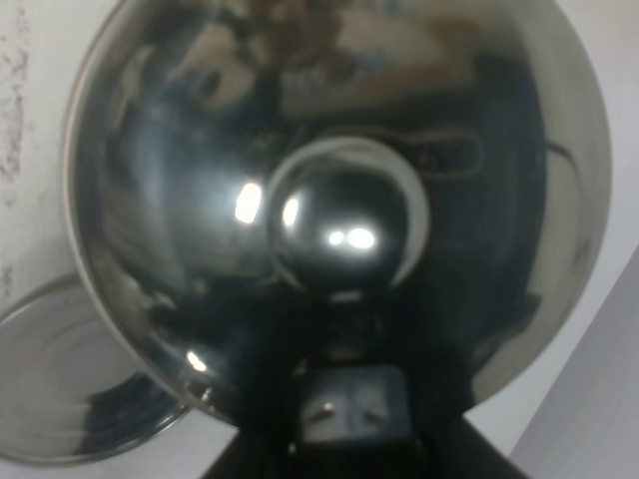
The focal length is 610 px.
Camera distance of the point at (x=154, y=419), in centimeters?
It's 25.5 cm away.
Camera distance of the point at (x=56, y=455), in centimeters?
It's 24.6 cm away.
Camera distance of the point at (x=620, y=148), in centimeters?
It's 34.6 cm away.
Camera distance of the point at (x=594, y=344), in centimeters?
It's 49.3 cm away.
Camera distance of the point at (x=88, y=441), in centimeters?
It's 24.6 cm away.
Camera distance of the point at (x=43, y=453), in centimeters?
It's 24.4 cm away.
